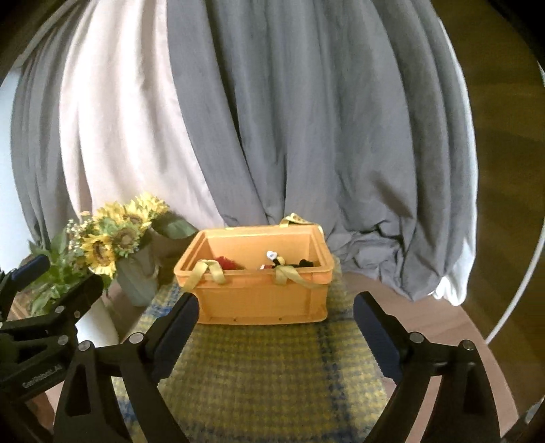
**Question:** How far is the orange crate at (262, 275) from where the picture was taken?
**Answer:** 350 mm

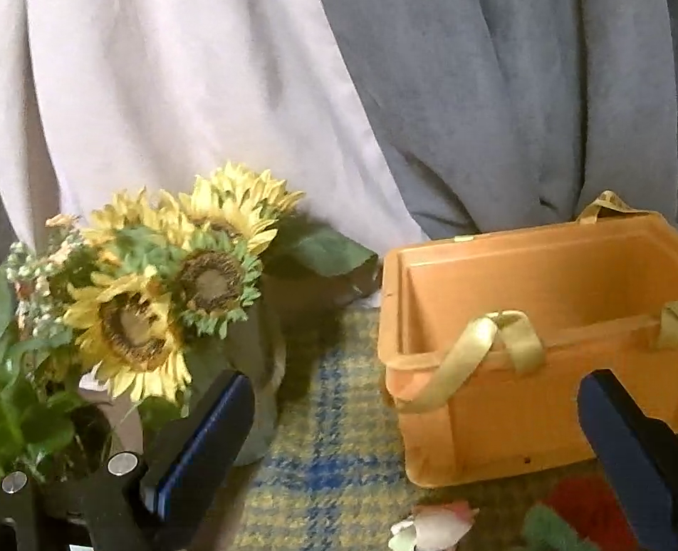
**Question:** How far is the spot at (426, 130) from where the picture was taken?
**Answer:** 403 mm

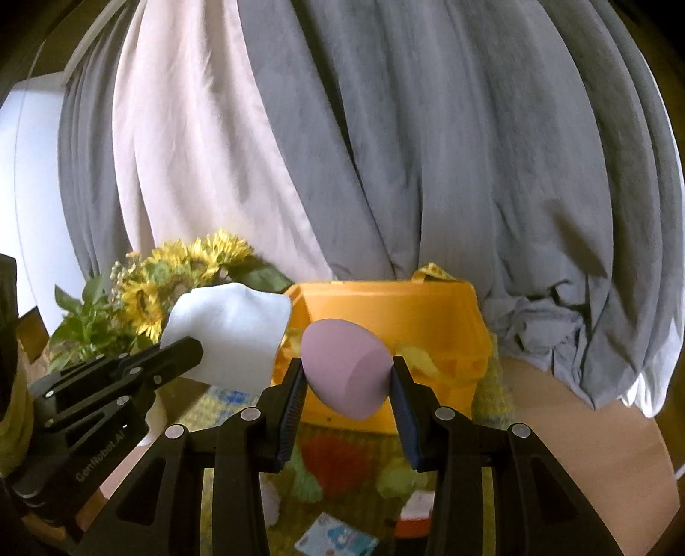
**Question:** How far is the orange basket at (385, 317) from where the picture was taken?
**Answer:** 436 mm

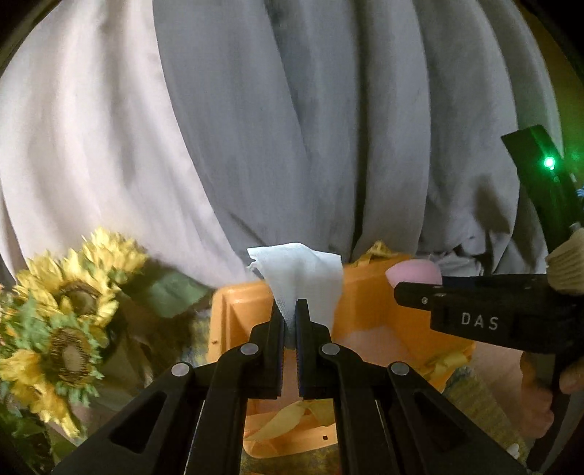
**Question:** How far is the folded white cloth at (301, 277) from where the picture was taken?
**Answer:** 134 mm

